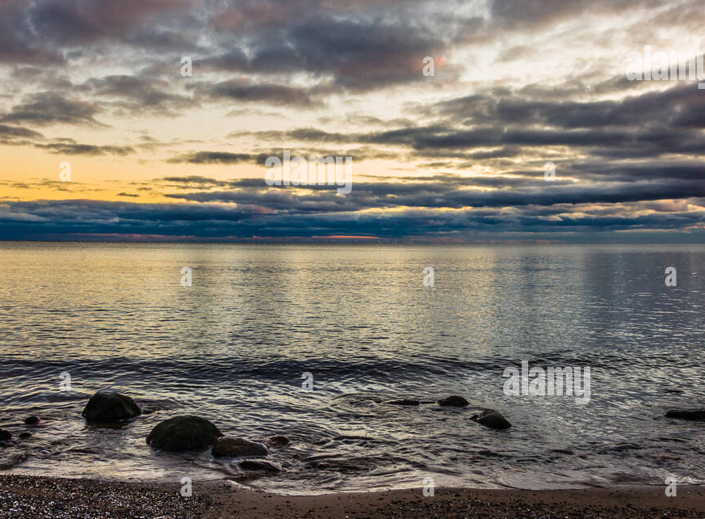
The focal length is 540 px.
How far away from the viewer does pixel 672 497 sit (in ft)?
64.9

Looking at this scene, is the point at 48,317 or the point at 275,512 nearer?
the point at 275,512

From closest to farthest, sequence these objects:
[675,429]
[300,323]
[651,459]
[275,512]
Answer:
[275,512] < [651,459] < [675,429] < [300,323]

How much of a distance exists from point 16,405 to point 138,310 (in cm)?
4658

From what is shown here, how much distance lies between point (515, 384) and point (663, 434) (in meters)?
11.2

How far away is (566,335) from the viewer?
5969 centimetres

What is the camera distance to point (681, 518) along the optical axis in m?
17.8

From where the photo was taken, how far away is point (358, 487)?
785 inches

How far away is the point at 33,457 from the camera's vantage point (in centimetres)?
2185

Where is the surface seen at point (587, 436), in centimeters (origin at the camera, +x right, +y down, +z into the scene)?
(1066, 804, 2681)

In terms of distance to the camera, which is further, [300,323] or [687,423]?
[300,323]

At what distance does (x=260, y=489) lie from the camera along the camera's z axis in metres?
19.4

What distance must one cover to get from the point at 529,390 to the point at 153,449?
2322 cm

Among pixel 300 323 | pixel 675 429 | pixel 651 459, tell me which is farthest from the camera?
pixel 300 323

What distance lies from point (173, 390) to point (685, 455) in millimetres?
26852

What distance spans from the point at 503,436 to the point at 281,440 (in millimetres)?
10268

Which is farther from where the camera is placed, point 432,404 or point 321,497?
point 432,404

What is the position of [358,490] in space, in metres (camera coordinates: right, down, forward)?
(0.15, 7.90, 19.66)

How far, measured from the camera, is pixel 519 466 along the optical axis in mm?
22759

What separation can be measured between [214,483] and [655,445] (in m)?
19.0

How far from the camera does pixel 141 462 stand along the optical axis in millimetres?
21945

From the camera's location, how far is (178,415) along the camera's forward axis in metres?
25.9

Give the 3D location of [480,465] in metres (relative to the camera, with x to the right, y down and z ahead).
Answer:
(4.91, 8.01, 22.69)
